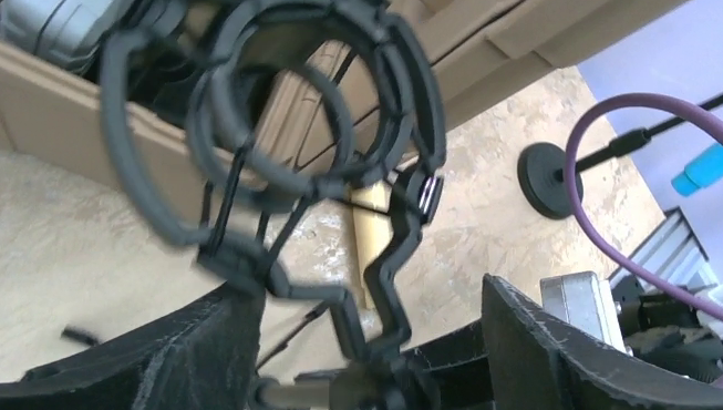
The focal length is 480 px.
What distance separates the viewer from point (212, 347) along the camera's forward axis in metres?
0.104

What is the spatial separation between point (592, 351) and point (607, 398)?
0.027 meters

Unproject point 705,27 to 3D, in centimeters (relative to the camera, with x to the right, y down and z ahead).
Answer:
(47.5, -24.5, 61.3)

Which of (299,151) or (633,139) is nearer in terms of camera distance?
(299,151)

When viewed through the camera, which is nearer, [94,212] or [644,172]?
[94,212]

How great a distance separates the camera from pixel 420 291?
0.495 metres

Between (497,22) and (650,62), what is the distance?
69.8 cm

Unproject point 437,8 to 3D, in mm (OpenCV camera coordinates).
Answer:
(48, -122, 293)

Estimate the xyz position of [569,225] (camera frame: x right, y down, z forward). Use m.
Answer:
(0.285, 0.028, 0.629)

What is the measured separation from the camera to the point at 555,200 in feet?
2.002

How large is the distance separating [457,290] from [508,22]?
1.358ft

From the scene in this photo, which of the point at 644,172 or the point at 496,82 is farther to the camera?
the point at 644,172

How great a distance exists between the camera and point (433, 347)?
253 mm

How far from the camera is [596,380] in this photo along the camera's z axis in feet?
0.223

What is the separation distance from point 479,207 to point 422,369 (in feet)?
1.147

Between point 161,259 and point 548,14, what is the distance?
360mm

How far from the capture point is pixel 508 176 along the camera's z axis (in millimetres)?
608

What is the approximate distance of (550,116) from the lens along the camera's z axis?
0.689 meters

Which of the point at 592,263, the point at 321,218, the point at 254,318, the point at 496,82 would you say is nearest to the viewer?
the point at 254,318

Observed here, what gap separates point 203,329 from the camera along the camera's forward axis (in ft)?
0.326

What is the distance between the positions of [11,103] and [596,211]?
26.09 inches

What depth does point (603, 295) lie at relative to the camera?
183 millimetres

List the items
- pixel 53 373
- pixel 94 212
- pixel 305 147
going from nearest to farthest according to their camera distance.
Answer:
pixel 53 373
pixel 305 147
pixel 94 212
